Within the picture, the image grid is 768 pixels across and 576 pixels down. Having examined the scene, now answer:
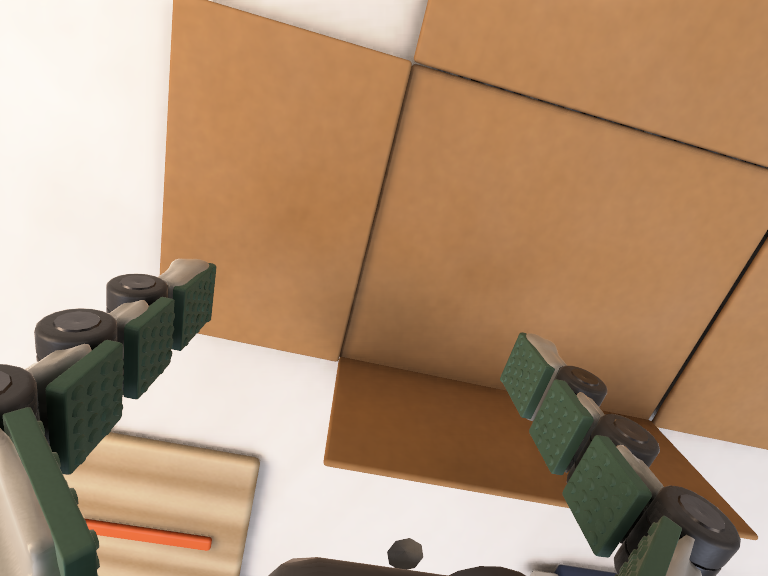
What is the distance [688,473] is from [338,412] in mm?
168

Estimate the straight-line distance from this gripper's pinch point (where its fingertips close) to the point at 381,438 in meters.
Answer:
0.05

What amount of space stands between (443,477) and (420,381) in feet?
0.19

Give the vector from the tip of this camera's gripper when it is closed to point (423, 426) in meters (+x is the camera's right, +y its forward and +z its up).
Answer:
(0.023, 0.022, -0.045)

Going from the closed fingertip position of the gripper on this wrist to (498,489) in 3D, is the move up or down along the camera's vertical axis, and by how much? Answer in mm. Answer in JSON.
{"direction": "down", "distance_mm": 61}

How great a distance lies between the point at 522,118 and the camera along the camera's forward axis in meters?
0.17

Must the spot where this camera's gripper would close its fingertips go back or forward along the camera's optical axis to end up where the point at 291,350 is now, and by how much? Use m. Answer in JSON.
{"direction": "forward", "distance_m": 0.052}

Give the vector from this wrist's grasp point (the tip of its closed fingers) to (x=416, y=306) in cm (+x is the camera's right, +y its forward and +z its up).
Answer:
(2.2, 4.7, 0.5)

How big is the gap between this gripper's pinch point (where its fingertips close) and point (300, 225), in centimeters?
5.9

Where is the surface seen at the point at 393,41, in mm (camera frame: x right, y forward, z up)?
(4, 159, 98)

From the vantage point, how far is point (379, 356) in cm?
20.6

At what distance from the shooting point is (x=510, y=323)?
0.20 metres

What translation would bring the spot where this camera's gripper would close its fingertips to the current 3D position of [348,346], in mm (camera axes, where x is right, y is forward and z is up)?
(-12, 55, -15)

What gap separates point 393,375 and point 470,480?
6.5 centimetres

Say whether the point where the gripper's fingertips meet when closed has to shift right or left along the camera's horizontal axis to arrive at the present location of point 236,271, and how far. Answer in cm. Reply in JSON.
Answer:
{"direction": "left", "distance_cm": 6.2}

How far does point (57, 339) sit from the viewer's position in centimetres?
8.4

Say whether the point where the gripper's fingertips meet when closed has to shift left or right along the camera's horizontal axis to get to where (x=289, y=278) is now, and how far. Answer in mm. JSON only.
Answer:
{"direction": "left", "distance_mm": 38}

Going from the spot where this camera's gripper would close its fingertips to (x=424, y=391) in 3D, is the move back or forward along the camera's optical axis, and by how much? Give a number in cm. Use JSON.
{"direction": "forward", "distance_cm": 4.6}

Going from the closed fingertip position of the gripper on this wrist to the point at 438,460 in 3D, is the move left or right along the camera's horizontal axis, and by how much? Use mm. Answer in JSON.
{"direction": "right", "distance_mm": 27}

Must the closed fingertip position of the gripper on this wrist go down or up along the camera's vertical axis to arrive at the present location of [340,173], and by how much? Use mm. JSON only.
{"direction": "up", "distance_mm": 63}
